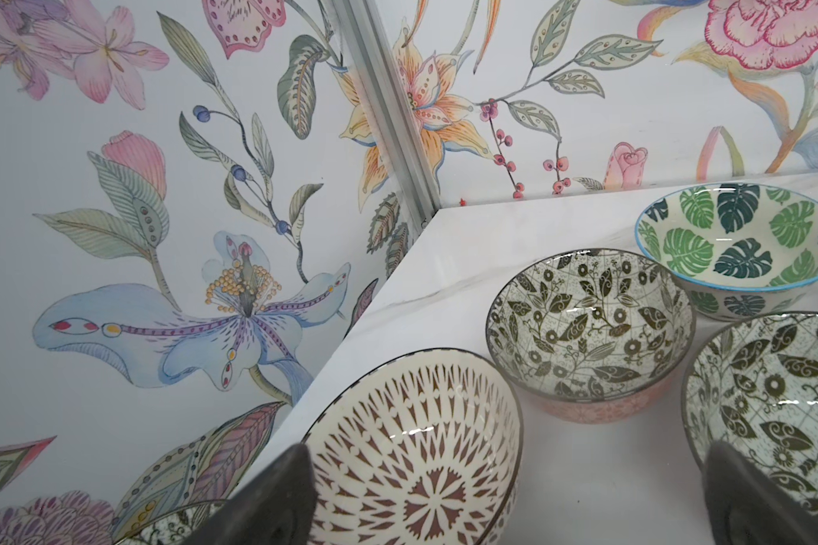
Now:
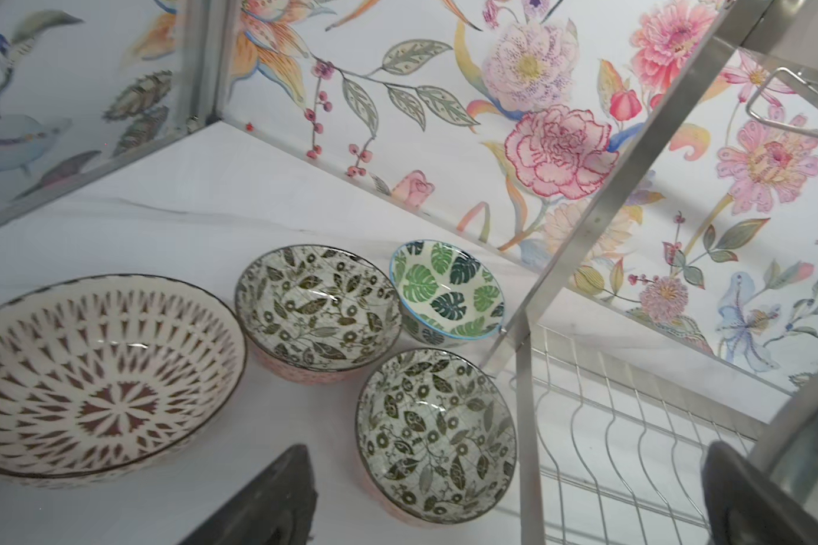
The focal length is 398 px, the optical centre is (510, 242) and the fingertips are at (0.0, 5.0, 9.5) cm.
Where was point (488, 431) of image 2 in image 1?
out of view
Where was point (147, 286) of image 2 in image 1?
[412, 365]
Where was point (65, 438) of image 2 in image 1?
out of view
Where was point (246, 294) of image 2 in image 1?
[500, 339]
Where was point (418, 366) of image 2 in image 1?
[748, 350]
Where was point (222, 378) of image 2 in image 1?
[508, 442]
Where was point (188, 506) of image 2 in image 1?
out of view
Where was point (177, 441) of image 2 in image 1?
[487, 531]
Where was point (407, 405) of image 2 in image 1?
[760, 414]
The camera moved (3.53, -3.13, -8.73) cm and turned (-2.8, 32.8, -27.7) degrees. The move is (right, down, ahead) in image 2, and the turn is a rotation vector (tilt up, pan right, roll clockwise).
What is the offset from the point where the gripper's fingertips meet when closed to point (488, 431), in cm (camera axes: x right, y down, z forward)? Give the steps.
In image 1: out of view, so can't triangulate
Estimated depth: about 31.1 cm
Right of the camera: about -1.7 cm
Down from the camera: about 13.9 cm
Offset = (right, down, depth) - fingertips = (-1.7, 13.9, 31.1) - (0.0, 5.0, 9.5) = (-1.7, 8.9, 21.6) cm
Would the fingertips close on that exact spot? no
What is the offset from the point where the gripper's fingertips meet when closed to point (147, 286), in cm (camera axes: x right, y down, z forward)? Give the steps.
In image 1: (412, 365)
Lens distortion: small
Corrected for the turn = (412, 365) rotated by (2.8, -32.8, 27.7) degrees = (28, 238)
Disparity in x = 28 - 147 = -119 px
Pixels from centre = 28 - 510 = -482 px
Depth = (focal length * move right - pixels from centre * move ahead) / disparity = (398 * 3.53 - (-482) * (-8.73)) / (-119) = (1404.94 - 4207.86) / (-119) = -2802.92 / (-119) = 23.6 cm
Right of the camera = (x - centre x) * depth / focal length = (147 - 510) * 23.6 / 398 = -21.5 cm
Down from the camera = (y - centre y) * depth / focal length = (286 - 242) * 23.6 / 398 = 2.6 cm
Offset = (right, down, depth) - fingertips = (-21.5, 2.6, 23.6) - (0.0, 5.0, 9.5) = (-21.5, -2.4, 14.1) cm
Would the fingertips close on that exact spot? no
